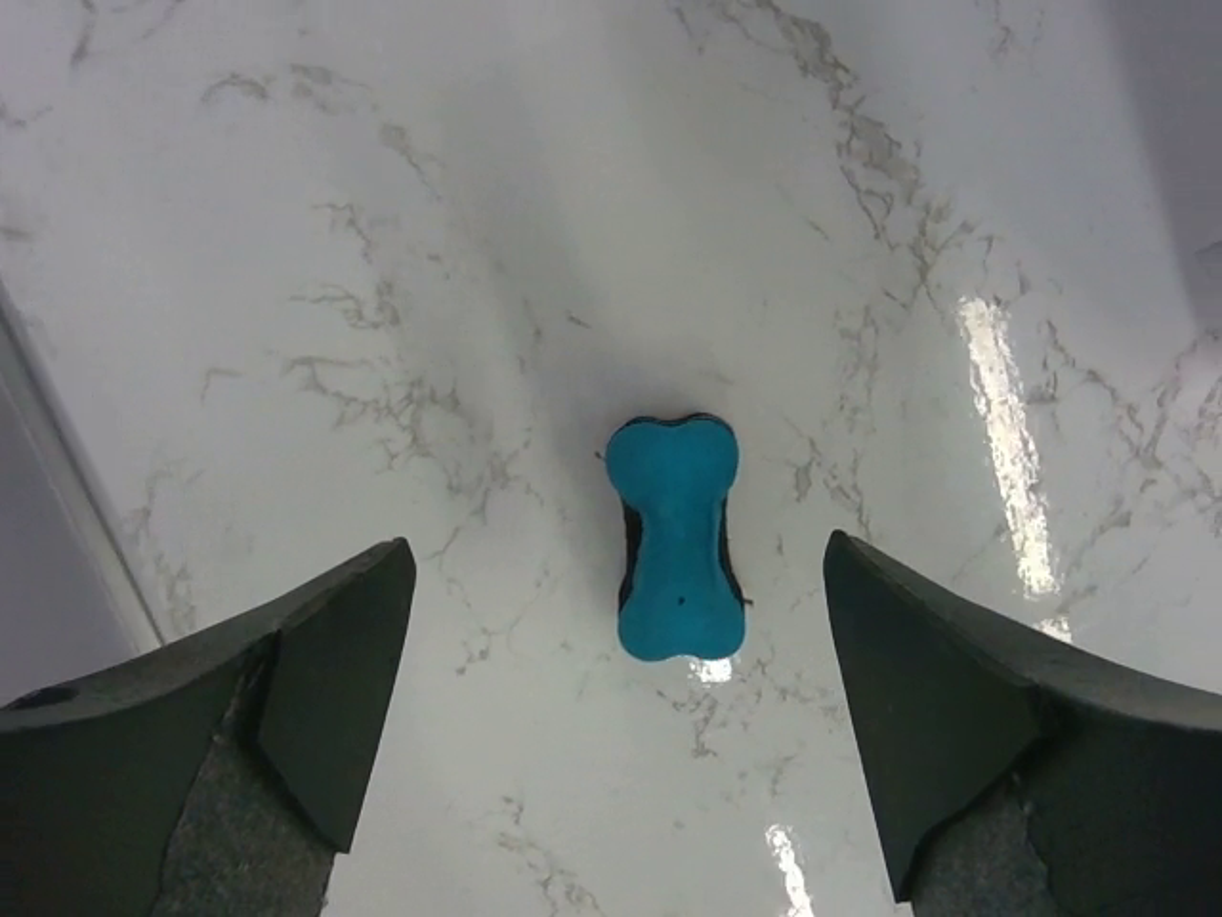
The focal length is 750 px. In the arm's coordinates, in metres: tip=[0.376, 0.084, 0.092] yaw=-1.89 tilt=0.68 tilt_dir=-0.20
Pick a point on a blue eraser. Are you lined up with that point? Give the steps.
Blue eraser: at (673, 469)
Going straight down, the gripper lands at: (636, 484)
Offset right in the picture ≈ 0.010 m
Offset up in the picture ≈ 0.004 m
Picture right, in the arm's axes = (cos(yaw), sin(yaw)) = (cos(-1.89), sin(-1.89)) = (-0.314, -0.949)
Picture up, in the arm's axes = (-sin(yaw), cos(yaw)) = (0.949, -0.314)
Move = offset right × picture right + offset up × picture up = 0.010 × (-0.314, -0.949) + 0.004 × (0.949, -0.314) = (0.001, -0.011) m
Goal = tip + move = (0.376, 0.084) + (0.001, -0.011) = (0.377, 0.073) m
Length of the move = √(0.001² + (-0.011)²) = 0.011 m
Lined up (within 0.02 m)? 0.011 < 0.02, so yes
